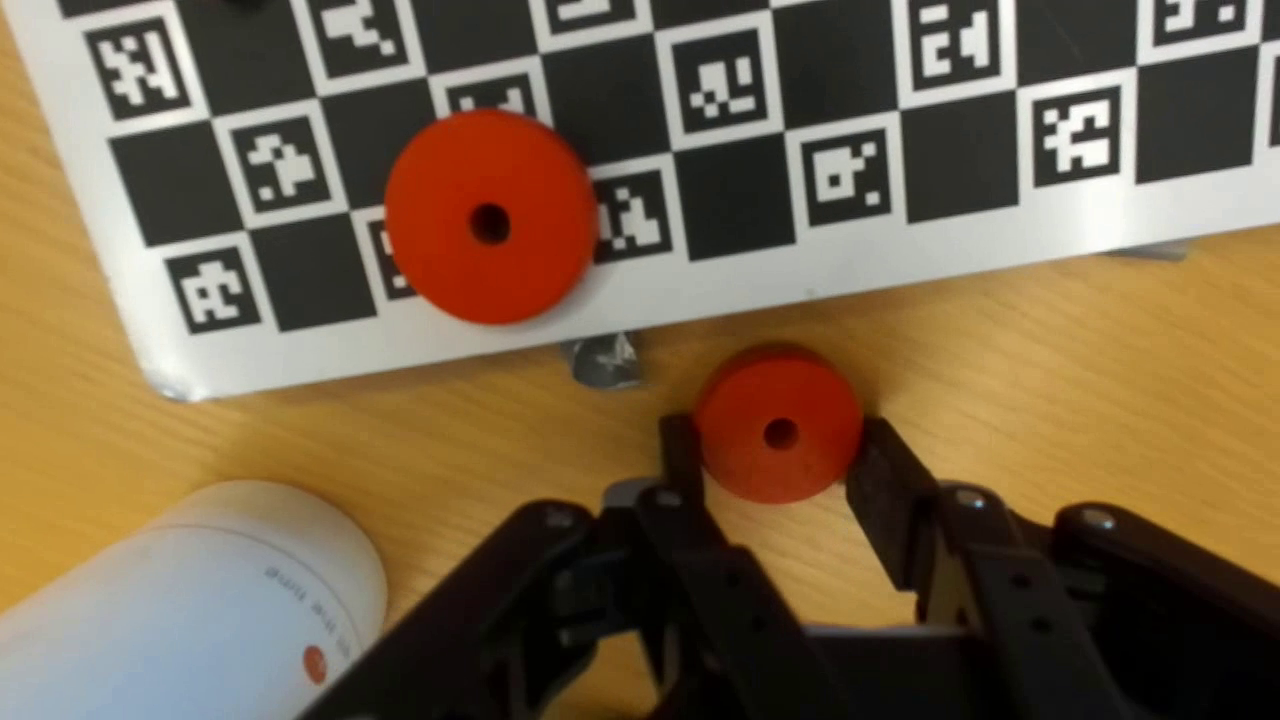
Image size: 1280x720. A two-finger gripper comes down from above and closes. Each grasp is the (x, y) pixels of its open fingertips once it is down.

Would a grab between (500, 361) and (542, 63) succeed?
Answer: Yes

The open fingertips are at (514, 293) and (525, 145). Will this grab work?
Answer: No

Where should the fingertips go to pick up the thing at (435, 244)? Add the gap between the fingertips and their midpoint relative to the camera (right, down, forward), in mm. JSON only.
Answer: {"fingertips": [[424, 54], [567, 362]], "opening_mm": 59, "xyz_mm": [-26, -26, 132]}

